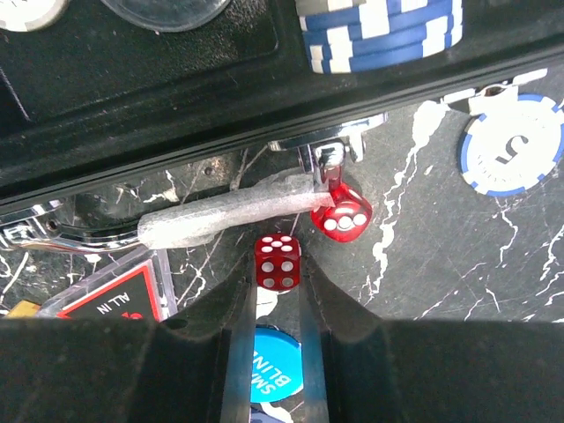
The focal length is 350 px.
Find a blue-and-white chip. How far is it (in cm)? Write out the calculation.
Pixel: (418, 50)
Endpoints: (314, 71), (460, 37)
Span in the image = √((460 - 314)² + (71 - 37)²) = 150 px
Real span ≈ 3.5 cm
Depth = focal length · real span / span in the image = 350 · 3.5 / 150 = 8.2 cm
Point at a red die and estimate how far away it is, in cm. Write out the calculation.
Pixel: (278, 250)
Endpoints: (278, 233), (278, 290)
Span in the image = 290 - 233 = 57 px
Real span ≈ 2.3 cm
Depth = focal length · real span / span in the image = 350 · 2.3 / 57 = 14.1 cm
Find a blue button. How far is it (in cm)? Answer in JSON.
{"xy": [277, 379], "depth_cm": 18.1}
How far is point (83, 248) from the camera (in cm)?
12.9
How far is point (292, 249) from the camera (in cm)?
13.6
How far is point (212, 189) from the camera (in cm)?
14.1
